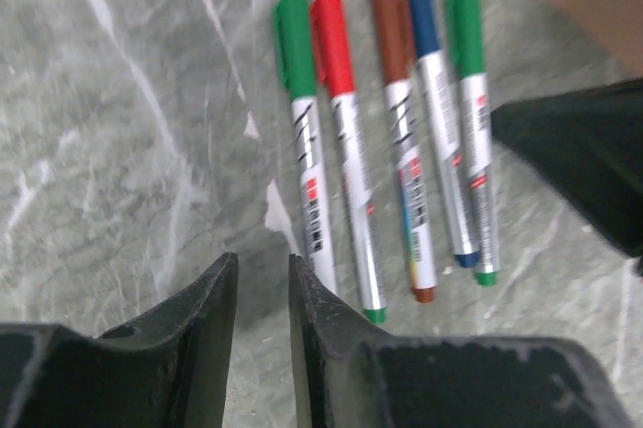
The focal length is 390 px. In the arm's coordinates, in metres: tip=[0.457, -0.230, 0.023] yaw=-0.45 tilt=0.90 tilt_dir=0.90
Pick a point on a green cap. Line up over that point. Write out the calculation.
Green cap: pixel (295, 58)
Going straight down, the gripper lands at: (256, 257)
Gap right in the picture: about 0.012 m
Gap up in the picture: about 0.080 m
Picture right, in the arm's axes = (cos(yaw), sin(yaw)) = (cos(-0.45), sin(-0.45)) = (0.900, -0.435)
Picture up, in the arm's axes = (-sin(yaw), cos(yaw)) = (0.435, 0.900)
Move = gap right * picture right + gap up * picture up = 0.012 * (0.900, -0.435) + 0.080 * (0.435, 0.900) = (0.046, 0.067) m
New position = tip + move = (0.457, -0.230) + (0.046, 0.067) = (0.503, -0.163) m
Distance to move = sqrt(0.046^2 + 0.067^2) = 0.081 m
Already lined up (within 0.02 m)? 0.081 >= 0.02, so no
